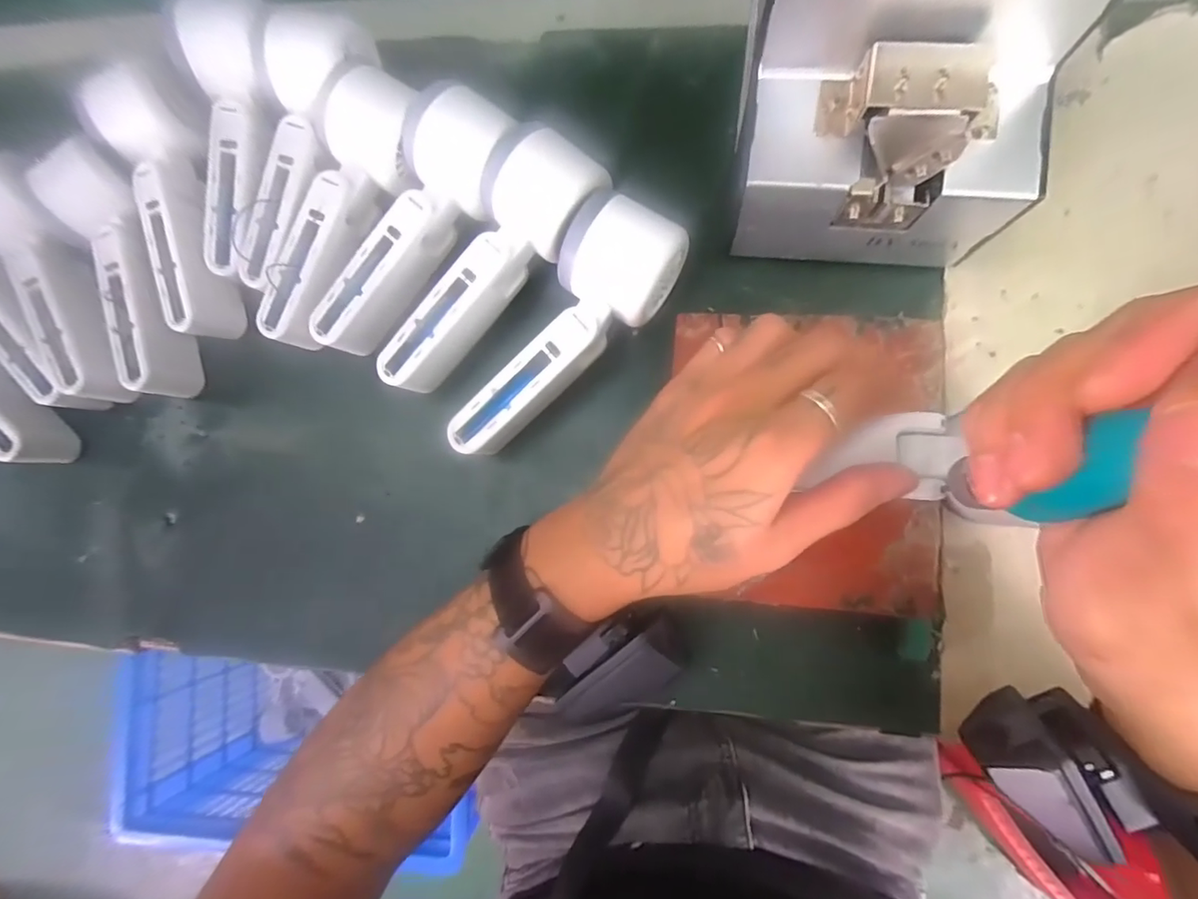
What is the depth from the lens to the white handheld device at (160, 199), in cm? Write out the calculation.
Edge pixels: (117, 61), (232, 339)
True size parallel to the image plane ≈ 18.5 cm
Apparent size = sqrt((232 - 117)^2 + (339 - 61)^2) = 301 px
Focal length ≈ 540 px
Depth = focal length * true size / apparent size = 540 * 18.5 / 301 = 33.2 cm
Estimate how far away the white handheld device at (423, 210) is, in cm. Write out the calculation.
Edge pixels: (470, 88), (340, 350)
True size parallel to the image plane ≈ 17.1 cm
Apparent size = sqrt((470 - 340)^2 + (350 - 88)^2) = 292 px
Depth = focal length * true size / apparent size = 540 * 17.1 / 292 = 31.6 cm
